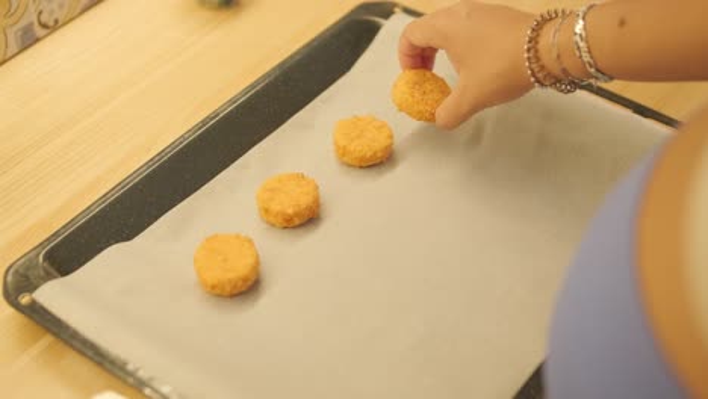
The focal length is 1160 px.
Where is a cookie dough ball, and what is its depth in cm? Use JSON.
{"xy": [226, 263], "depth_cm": 88.6}
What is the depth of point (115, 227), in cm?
93.9
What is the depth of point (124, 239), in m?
0.937
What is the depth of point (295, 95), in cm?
104.6
